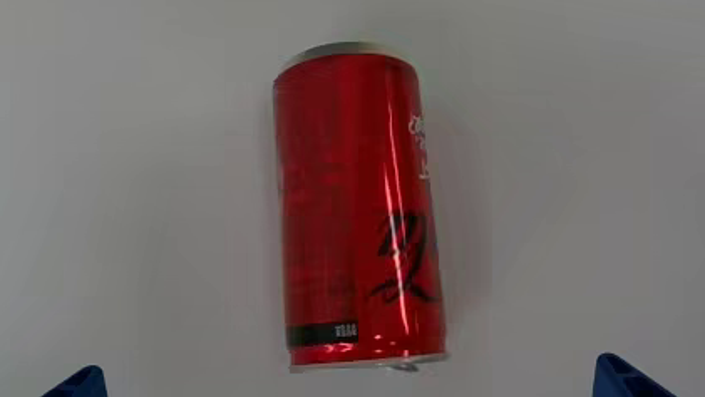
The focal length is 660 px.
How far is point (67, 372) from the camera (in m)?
0.240
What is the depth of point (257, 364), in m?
0.238
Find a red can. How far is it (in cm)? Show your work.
Pixel: (359, 243)
Endpoints: (350, 43), (367, 366)
Size in pixels = sqrt((367 - 350)^2 + (366 - 43)^2) = 323 px
True size ≈ 10.3 cm
Distance from the camera = focal length * true size / size in pixels = 660 * 10.3 / 323 = 21.0 cm
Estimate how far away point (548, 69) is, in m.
0.259
